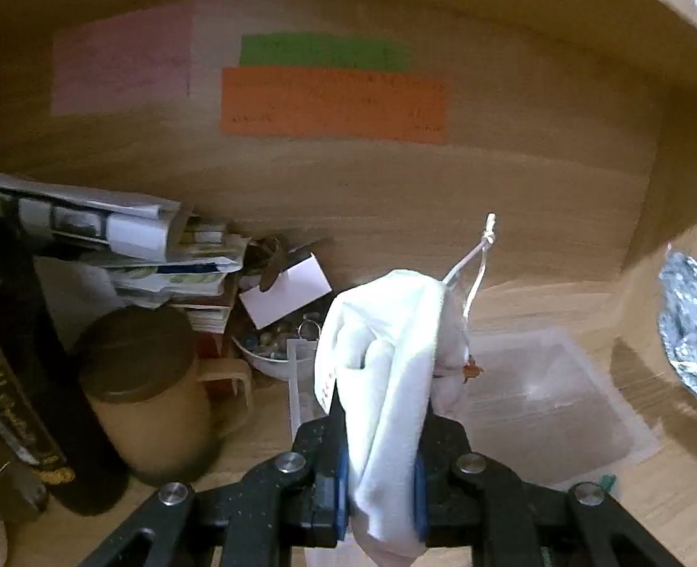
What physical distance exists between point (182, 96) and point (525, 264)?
1.346 feet

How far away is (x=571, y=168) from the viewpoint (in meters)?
0.377

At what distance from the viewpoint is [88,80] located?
25.9 centimetres

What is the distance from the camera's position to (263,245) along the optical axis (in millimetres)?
328

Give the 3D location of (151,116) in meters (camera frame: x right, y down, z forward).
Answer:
(-0.180, -0.149, 0.292)

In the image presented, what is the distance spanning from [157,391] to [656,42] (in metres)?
0.431

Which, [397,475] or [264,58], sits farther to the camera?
[264,58]

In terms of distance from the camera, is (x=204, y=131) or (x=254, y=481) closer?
(x=254, y=481)

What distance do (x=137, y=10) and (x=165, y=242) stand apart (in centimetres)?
22.1

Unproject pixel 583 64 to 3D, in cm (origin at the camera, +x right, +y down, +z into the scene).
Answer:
(25.4, -24.7, 31.8)

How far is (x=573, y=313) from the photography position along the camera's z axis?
472 millimetres

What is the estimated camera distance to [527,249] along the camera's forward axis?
41.8cm

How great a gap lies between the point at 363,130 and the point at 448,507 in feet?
1.068

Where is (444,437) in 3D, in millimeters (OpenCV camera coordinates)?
(23, 37, 85)

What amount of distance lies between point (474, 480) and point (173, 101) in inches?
13.83

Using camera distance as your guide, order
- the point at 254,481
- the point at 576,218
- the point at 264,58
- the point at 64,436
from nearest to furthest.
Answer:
the point at 254,481 → the point at 64,436 → the point at 264,58 → the point at 576,218

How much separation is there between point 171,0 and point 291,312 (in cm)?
29.0

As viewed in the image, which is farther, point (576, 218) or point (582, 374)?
point (576, 218)

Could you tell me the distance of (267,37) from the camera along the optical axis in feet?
0.916

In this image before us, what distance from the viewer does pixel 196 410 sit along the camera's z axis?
22.7cm

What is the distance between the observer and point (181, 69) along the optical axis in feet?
0.912

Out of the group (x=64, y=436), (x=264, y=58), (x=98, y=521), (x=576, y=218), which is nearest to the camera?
(x=64, y=436)

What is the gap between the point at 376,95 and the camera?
31.9cm
